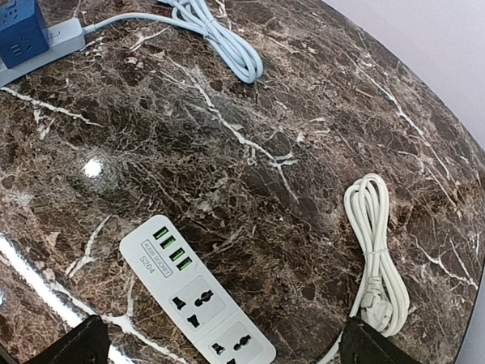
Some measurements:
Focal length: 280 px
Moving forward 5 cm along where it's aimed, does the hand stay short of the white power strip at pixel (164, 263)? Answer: yes
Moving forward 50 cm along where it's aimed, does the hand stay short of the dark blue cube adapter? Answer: no
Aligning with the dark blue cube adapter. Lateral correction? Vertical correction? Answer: 22.5 cm left, 15.3 cm up
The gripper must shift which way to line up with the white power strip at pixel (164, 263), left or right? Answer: left
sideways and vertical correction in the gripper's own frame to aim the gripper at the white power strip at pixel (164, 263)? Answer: 4.8 cm left, 5.3 cm down
